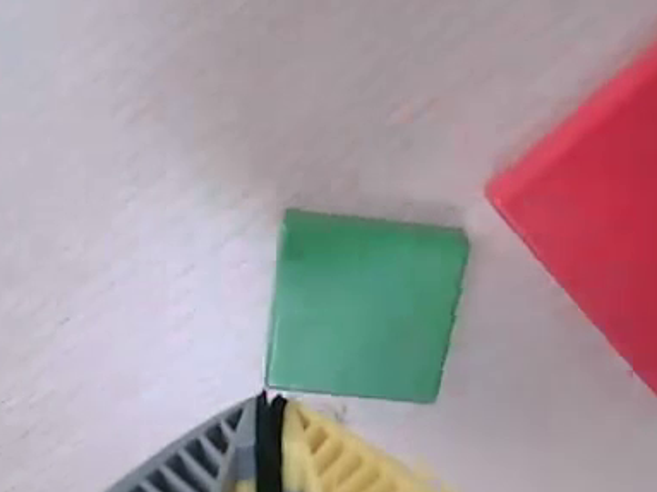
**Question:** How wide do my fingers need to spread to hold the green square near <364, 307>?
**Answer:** Approximately 1.4 in

